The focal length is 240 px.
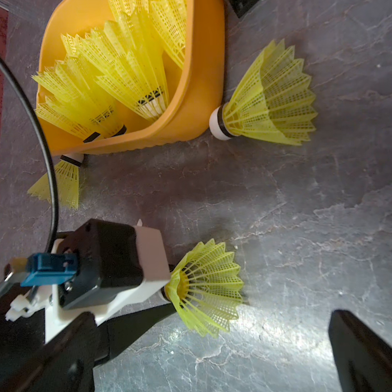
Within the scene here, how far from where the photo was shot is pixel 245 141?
0.206 m

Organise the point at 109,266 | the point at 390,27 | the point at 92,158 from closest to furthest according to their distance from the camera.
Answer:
the point at 109,266
the point at 390,27
the point at 92,158

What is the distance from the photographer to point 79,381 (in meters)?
0.088

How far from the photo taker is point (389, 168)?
0.473 ft

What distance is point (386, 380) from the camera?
2.43 inches

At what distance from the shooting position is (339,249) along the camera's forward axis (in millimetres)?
161

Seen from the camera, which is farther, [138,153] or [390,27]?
[138,153]

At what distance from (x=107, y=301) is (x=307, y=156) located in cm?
15.7

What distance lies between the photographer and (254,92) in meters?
0.142

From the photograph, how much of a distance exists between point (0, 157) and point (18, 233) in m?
0.201

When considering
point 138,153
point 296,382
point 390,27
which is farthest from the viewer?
point 138,153

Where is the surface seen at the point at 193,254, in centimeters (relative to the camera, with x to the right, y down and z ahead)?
(-0.1, 4.5, 20.7)

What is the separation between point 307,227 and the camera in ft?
0.571

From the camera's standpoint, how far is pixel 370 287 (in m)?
0.149

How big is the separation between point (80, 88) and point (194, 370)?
266mm

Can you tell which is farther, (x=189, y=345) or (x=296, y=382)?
(x=189, y=345)

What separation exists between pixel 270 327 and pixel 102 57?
0.236 metres

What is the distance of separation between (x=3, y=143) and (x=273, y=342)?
67.0cm

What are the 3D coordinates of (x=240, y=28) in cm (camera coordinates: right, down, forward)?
(4.1, -14.0, 21.2)

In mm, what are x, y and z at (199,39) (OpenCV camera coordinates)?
(3, -103, 169)

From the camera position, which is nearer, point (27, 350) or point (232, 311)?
point (27, 350)

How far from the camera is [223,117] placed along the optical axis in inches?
7.36

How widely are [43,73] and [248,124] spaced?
19.3cm
